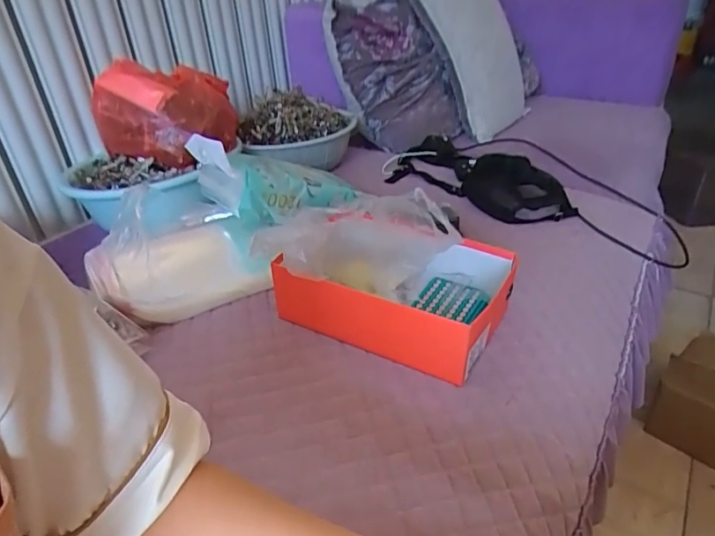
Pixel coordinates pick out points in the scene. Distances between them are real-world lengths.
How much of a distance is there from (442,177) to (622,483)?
754 millimetres

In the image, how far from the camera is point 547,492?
20.57 inches

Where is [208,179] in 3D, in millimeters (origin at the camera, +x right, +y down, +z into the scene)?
(-240, -143, 806)

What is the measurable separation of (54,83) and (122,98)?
215mm

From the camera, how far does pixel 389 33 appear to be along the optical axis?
1.105 meters

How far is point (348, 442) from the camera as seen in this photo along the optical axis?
55.8cm

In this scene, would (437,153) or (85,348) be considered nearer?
(85,348)

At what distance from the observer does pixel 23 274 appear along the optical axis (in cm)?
22.9

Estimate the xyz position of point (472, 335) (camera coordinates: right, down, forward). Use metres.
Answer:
(0.135, 0.079, 0.587)

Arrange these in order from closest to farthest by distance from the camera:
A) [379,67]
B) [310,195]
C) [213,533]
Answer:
[213,533]
[310,195]
[379,67]

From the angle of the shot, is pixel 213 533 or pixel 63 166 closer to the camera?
pixel 213 533

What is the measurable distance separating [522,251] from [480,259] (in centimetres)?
17.5

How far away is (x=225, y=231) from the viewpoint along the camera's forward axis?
0.861 meters

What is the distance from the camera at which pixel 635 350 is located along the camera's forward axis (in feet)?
2.474

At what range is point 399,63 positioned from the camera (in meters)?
1.230

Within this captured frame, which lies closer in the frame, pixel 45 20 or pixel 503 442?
pixel 503 442

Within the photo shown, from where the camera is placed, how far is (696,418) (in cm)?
102.2

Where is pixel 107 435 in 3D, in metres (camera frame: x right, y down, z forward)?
(-0.136, 0.091, 0.271)

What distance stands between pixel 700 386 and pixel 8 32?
1.466 m

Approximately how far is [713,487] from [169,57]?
1457mm

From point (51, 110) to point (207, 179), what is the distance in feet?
1.471

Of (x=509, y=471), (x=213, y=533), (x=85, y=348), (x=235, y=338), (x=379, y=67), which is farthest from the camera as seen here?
(x=379, y=67)

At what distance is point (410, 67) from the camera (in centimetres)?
128.3
